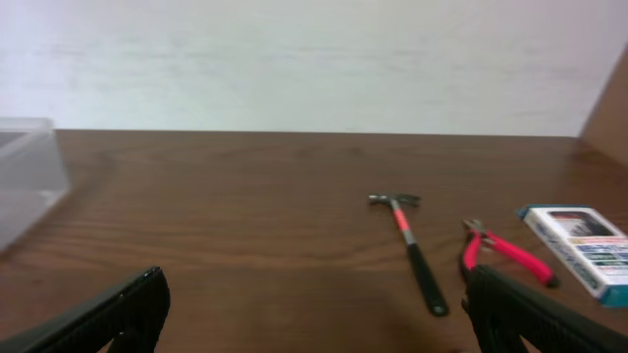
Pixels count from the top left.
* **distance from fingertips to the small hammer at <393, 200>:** 34 centimeters
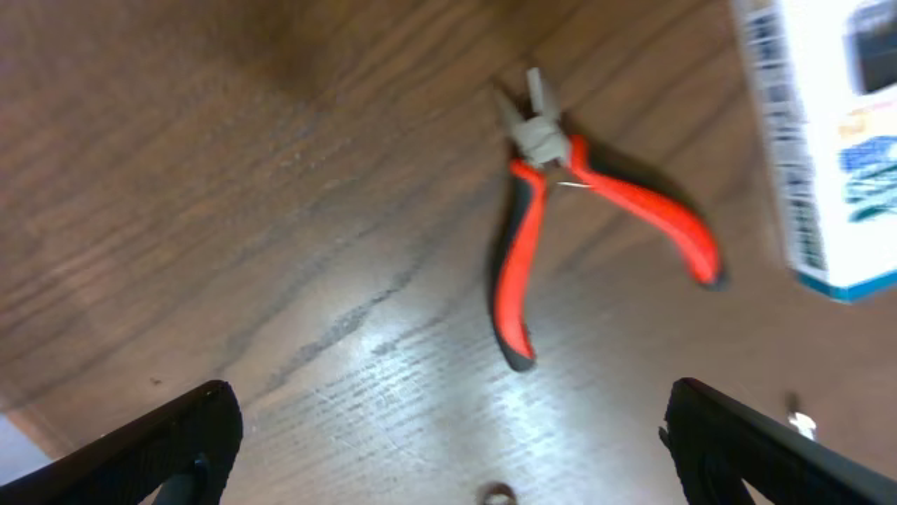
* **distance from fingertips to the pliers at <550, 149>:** 9 centimeters
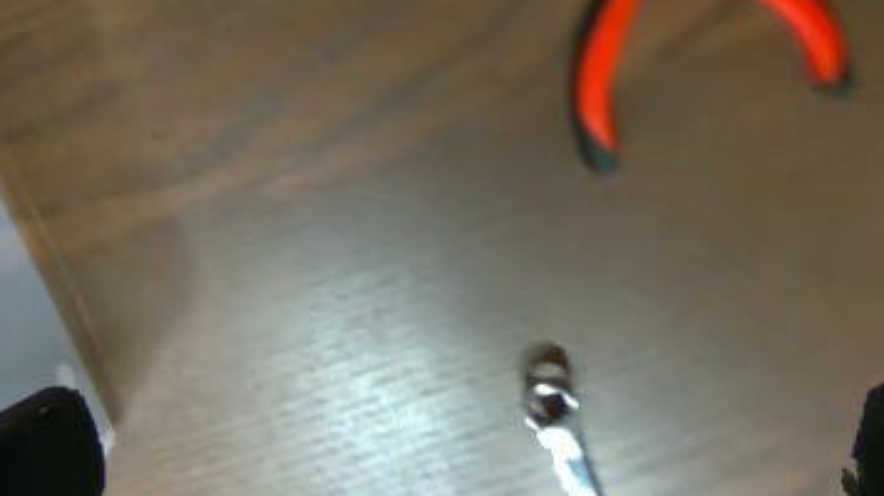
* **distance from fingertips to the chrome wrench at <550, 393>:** 21 centimeters
